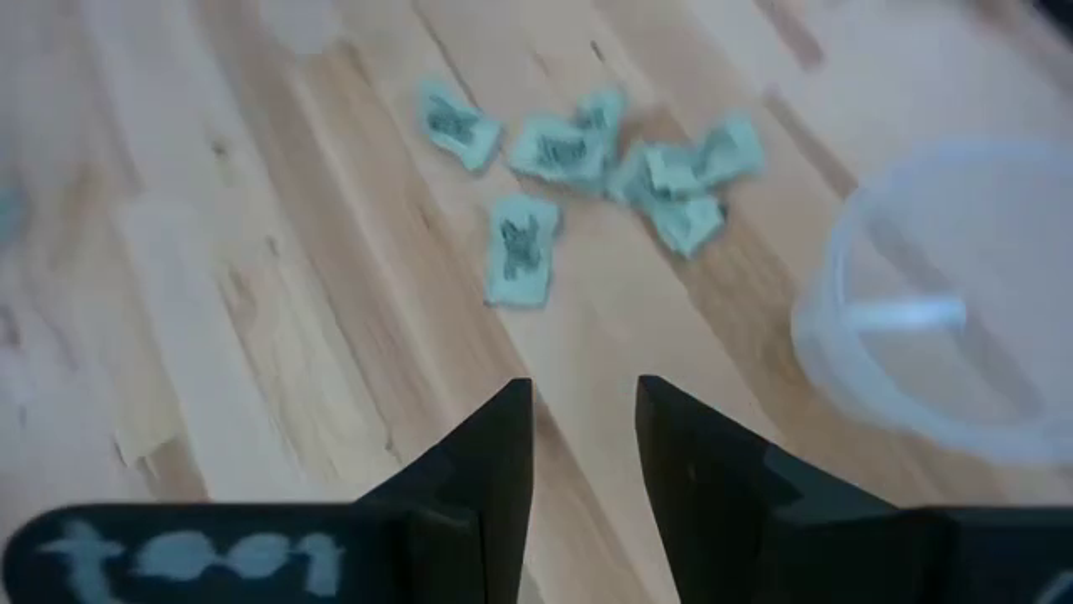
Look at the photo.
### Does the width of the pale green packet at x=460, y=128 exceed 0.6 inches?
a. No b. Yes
b

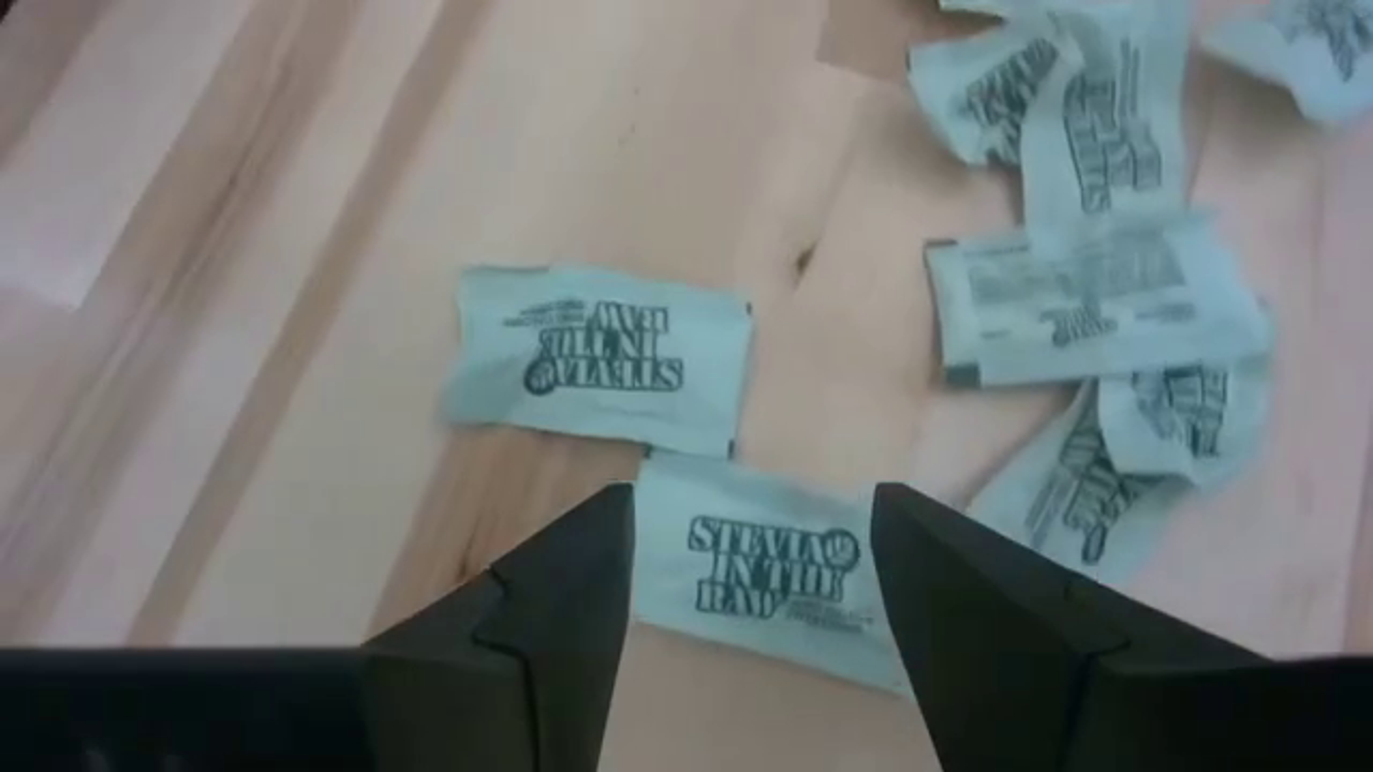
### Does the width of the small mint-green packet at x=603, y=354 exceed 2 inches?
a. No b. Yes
a

